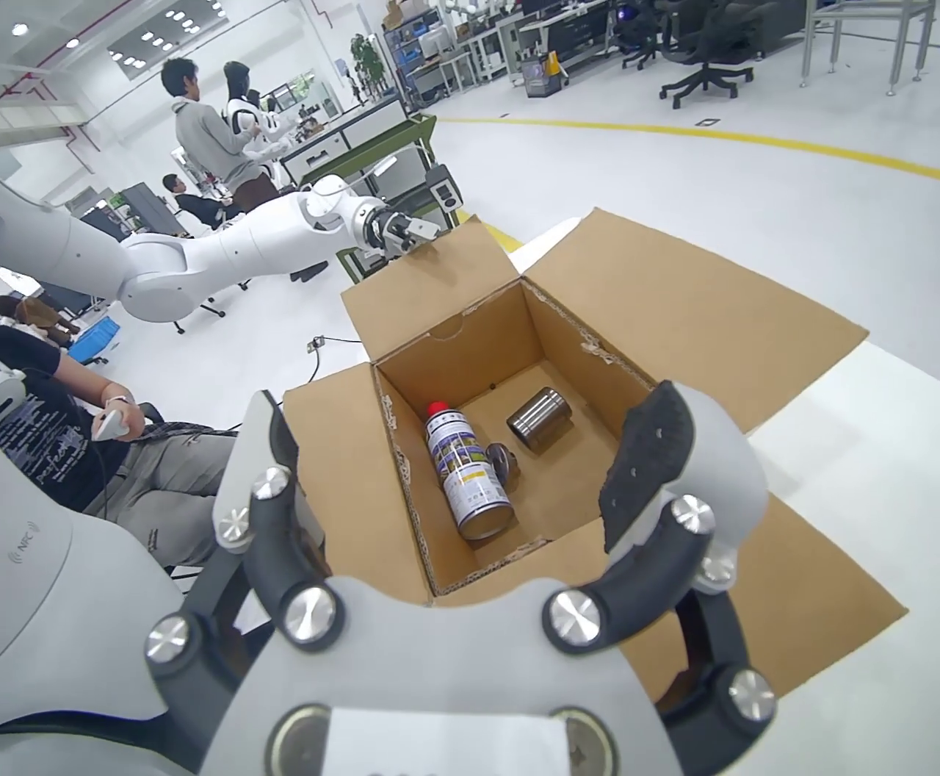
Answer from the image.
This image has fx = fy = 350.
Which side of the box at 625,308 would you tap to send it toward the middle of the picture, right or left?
right

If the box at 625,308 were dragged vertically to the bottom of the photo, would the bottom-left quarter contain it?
no

